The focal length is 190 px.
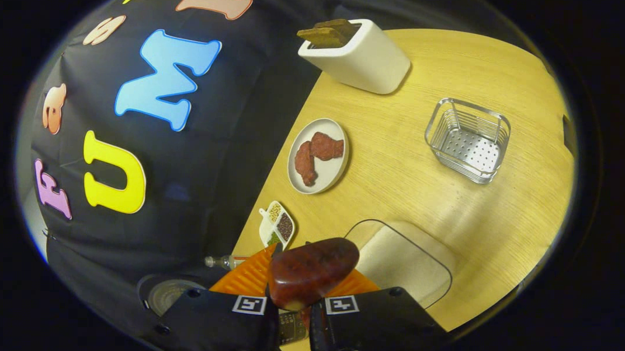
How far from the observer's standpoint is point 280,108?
0.629 metres

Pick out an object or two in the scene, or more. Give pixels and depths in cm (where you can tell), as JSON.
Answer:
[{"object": "clear rice tray", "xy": [406, 260]}, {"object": "white toaster", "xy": [357, 56], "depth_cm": 23.5}, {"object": "wire chopstick holder", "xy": [468, 140]}, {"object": "small bottle", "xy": [222, 260], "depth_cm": 46.6}]

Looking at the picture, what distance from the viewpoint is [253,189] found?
2.315 feet

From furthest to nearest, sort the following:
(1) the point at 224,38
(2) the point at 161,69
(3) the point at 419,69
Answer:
(1) the point at 224,38
(2) the point at 161,69
(3) the point at 419,69

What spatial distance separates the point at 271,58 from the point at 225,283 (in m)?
0.715

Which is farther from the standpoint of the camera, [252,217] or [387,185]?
[252,217]

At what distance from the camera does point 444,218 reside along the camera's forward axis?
225 millimetres

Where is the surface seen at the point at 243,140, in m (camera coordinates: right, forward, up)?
(-0.239, 0.611, 0.140)

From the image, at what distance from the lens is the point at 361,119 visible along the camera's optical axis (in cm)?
39.6

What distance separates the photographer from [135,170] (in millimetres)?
417

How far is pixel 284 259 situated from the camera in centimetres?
7.0

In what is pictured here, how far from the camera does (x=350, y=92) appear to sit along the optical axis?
1.434 feet

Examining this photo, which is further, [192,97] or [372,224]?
[192,97]

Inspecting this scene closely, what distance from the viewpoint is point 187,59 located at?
38.3 cm

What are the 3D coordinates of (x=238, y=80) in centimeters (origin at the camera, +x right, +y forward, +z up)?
(-24.0, 51.3, 36.1)

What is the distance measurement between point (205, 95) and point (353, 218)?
1.930ft

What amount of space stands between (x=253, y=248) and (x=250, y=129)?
48.4 centimetres

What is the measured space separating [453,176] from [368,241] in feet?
0.631
